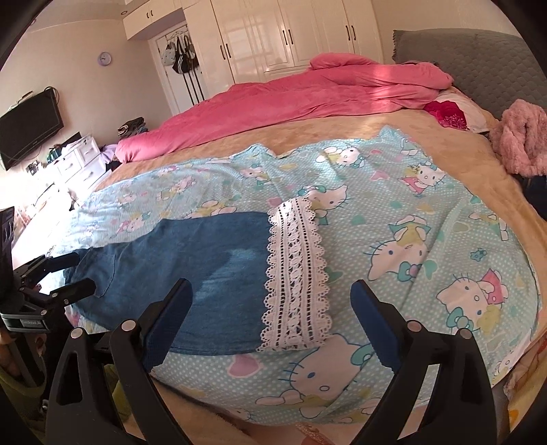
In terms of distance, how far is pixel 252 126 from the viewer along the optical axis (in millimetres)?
767

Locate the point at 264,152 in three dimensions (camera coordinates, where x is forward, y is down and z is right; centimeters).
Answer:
(49.3, -17.7, -1.8)

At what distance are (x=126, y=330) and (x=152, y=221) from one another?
42.7cm

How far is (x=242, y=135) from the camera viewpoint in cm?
74.4

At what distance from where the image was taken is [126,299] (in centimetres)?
25.6

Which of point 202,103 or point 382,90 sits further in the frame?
point 202,103

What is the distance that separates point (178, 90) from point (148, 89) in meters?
0.556

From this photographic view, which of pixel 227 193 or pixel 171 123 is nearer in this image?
pixel 227 193

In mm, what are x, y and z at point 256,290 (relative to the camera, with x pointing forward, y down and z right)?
(227, 73, -17)

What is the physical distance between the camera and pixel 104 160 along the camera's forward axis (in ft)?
4.743

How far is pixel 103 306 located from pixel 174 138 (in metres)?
0.772

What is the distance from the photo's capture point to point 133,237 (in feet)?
1.310

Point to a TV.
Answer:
[27,126]

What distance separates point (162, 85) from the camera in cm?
263.9

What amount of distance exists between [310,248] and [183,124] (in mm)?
884

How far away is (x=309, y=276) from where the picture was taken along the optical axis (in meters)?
0.212

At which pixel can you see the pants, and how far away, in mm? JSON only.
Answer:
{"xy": [191, 270], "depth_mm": 270}

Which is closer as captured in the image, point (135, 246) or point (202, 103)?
point (135, 246)

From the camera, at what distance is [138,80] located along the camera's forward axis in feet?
6.828
